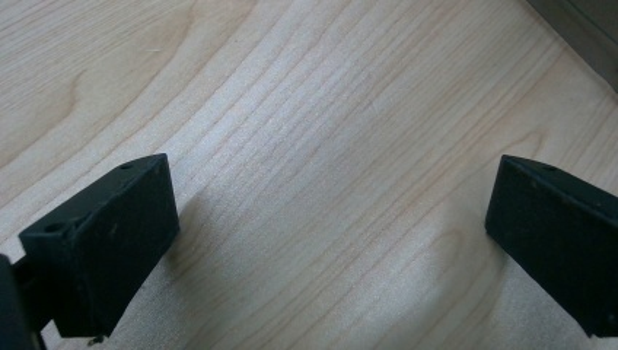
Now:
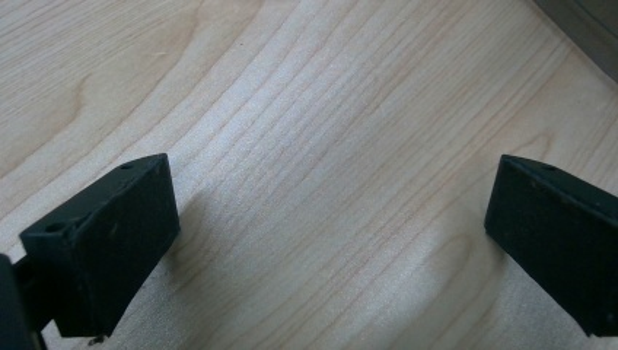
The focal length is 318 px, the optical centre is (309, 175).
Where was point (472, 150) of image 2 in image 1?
[464, 147]
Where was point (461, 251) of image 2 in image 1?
[451, 247]
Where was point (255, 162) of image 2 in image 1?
[248, 158]
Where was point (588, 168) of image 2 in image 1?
[579, 165]
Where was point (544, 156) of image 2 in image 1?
[536, 153]
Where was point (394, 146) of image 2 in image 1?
[386, 143]
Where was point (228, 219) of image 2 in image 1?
[219, 214]
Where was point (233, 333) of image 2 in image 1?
[223, 326]
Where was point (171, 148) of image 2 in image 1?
[164, 143]
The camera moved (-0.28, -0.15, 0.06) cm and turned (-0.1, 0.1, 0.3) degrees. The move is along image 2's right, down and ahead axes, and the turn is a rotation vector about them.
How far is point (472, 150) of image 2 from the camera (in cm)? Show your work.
In image 1: (464, 147)
Lens distortion: small
Corrected for the turn = (464, 147) rotated by (0.1, -0.1, -0.3) degrees = (463, 146)
Parallax in x = 463 - 472 = -9 px, too small to triangulate
Depth: about 10.7 cm
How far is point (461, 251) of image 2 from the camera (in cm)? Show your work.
In image 1: (451, 247)
Lens distortion: small
Corrected for the turn = (451, 247) rotated by (0.1, -0.1, -0.3) degrees = (451, 246)
Parallax in x = 451 - 461 = -10 px
Pixels from centre = 451 - 309 = 142 px
Depth = (focal length * move right - pixels from centre * move ahead) / parallax = (318 * (-0.28) - 142 * 0.06) / (-10) = (-89.04 - 8.52) / (-10) = -97.56 / (-10) = 9.8 cm
